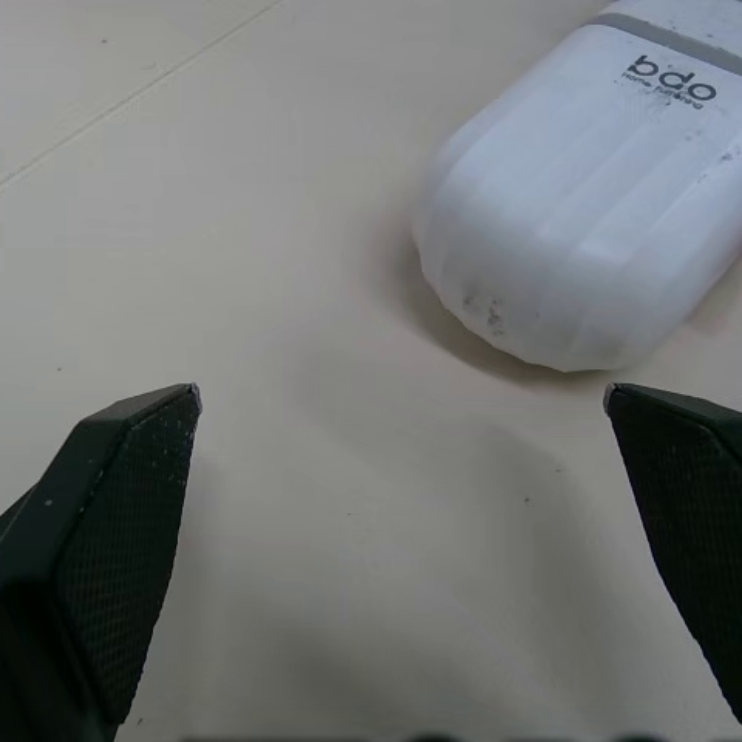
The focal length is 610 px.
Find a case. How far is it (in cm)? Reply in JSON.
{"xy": [628, 172], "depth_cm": 11.2}
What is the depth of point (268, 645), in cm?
9.4
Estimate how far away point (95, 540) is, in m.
0.064
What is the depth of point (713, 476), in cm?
7.3
